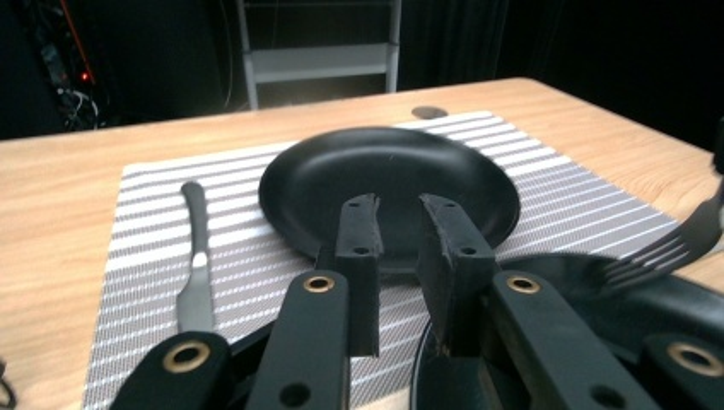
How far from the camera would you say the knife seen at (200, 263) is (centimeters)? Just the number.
25.9
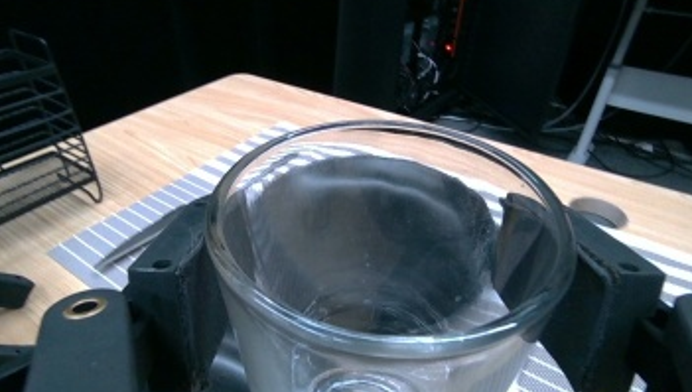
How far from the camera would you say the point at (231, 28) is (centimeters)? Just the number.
145.1
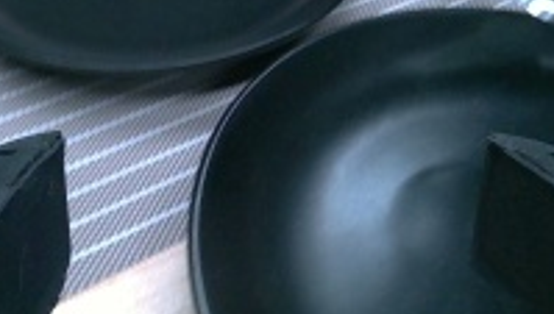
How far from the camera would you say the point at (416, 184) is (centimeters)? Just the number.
21.5
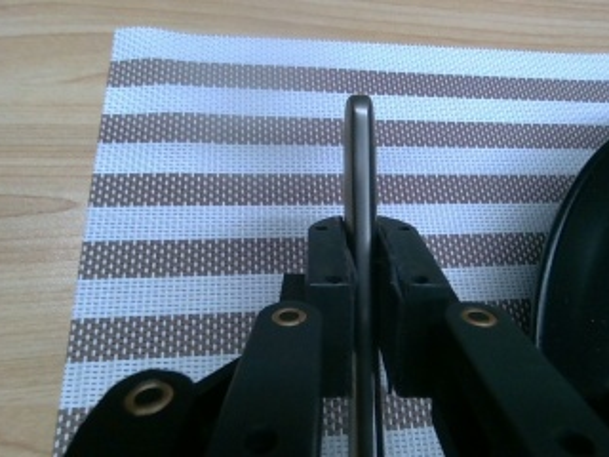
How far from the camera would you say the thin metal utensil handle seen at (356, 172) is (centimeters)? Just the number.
9.2
